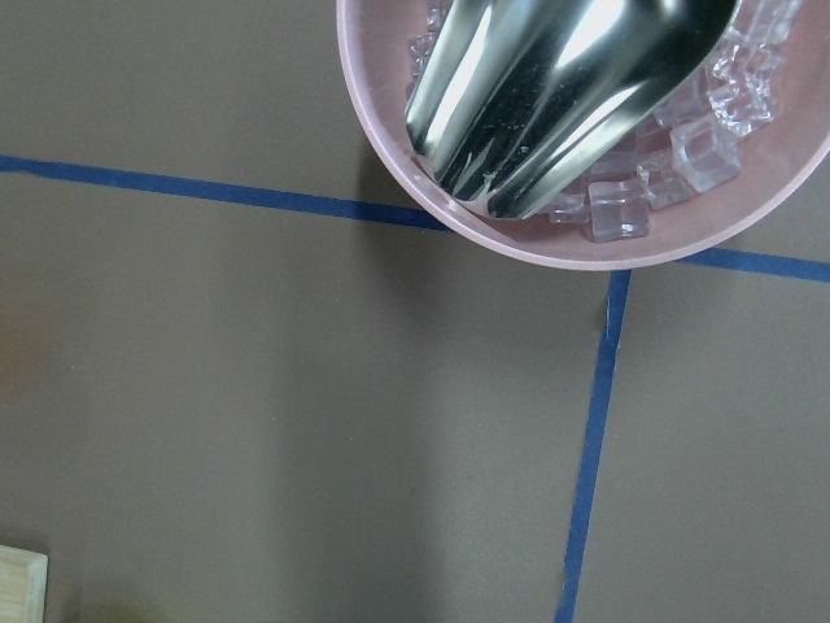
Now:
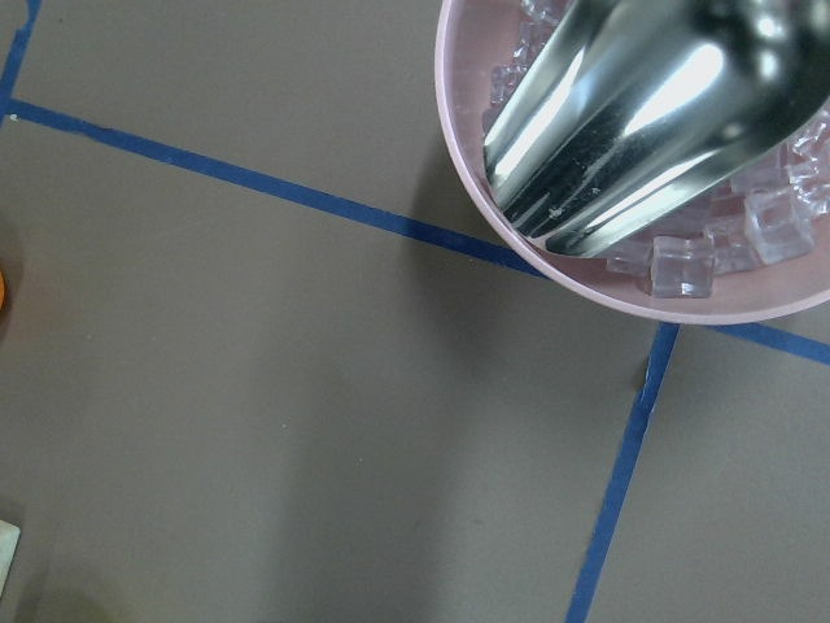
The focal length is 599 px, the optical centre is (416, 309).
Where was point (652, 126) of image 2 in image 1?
[570, 75]
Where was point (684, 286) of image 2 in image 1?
[624, 227]
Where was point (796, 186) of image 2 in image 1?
[719, 110]
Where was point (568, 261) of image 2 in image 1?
[511, 223]
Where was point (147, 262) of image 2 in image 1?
[112, 286]
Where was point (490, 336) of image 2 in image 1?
[454, 302]
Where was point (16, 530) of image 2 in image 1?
[43, 557]
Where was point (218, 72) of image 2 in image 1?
[143, 86]
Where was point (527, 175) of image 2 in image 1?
[454, 144]
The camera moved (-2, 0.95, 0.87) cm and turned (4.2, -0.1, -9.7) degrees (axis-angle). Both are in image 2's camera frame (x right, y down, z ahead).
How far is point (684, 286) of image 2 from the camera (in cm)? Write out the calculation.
Match in image 1: (624, 227)
Lens distortion: small
With the camera's turn undone = (624, 227) rotated by (-4.2, 0.1, 9.7) degrees = (631, 307)
Disparity in x = 631 − 684 = -53 px
Pixels from centre = 631 − 416 = 215 px
Depth = (focal length × move right − pixels from centre × move ahead) ÷ disparity = (599 × (-2) − 215 × 0.87) ÷ (-53) = (-1198 − 187.05) ÷ (-53) = -1385.05 ÷ (-53) = 26.1 cm
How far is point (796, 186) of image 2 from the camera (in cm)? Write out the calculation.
Match in image 1: (719, 110)
Lens distortion: small
With the camera's turn undone = (719, 110) rotated by (-4.2, 0.1, 9.7) degrees = (740, 210)
Disparity in x = 740 − 796 = -56 px
Pixels from centre = 740 − 416 = 324 px
Depth = (focal length × move right − pixels from centre × move ahead) ÷ disparity = (599 × (-2) − 324 × 0.87) ÷ (-56) = (-1198 − 281.88) ÷ (-56) = -1479.88 ÷ (-56) = 26.4 cm
